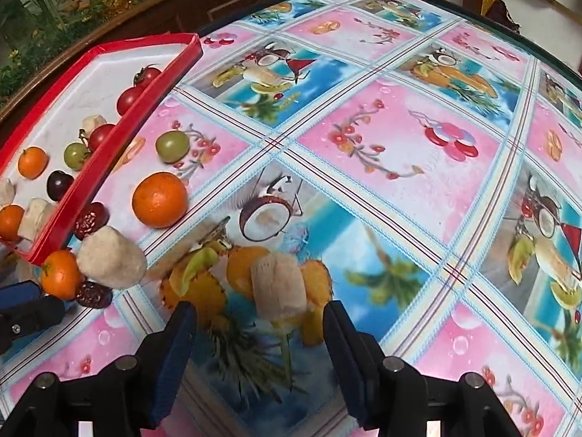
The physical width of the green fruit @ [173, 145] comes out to 1.0 inches.
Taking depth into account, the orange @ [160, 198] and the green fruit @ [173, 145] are 2.3 inches apart.
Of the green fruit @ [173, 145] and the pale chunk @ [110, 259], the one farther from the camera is the green fruit.
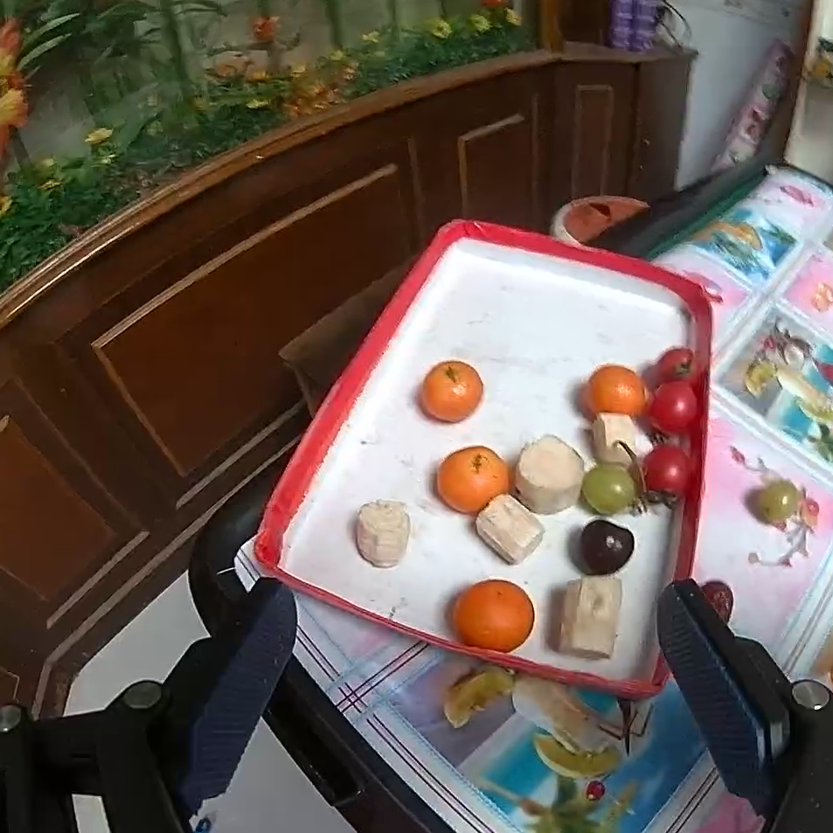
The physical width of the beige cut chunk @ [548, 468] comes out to 1.4 inches.
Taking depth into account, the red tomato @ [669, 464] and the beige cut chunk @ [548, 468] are 2.6 inches apart.
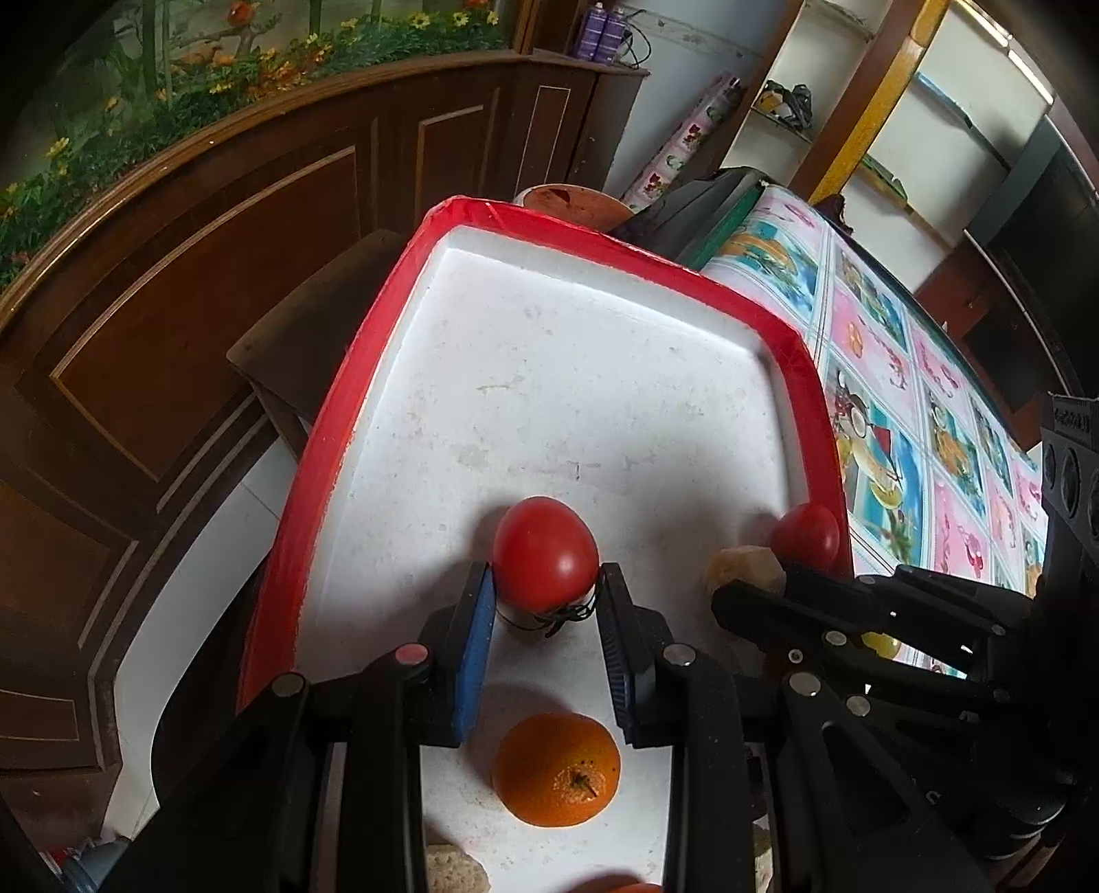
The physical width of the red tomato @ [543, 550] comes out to 1.1 inches.
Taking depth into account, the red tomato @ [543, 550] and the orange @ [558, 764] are 2.2 inches apart.
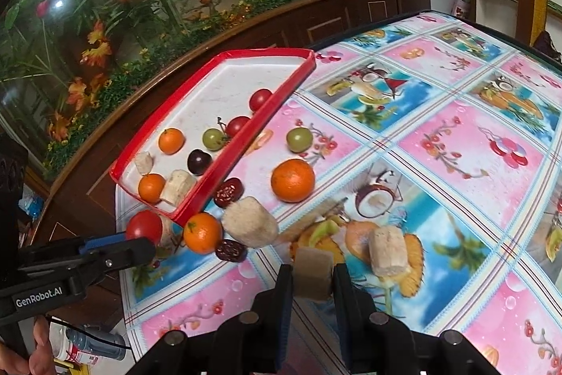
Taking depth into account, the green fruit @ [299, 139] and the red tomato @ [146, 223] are 5.9 inches apart.
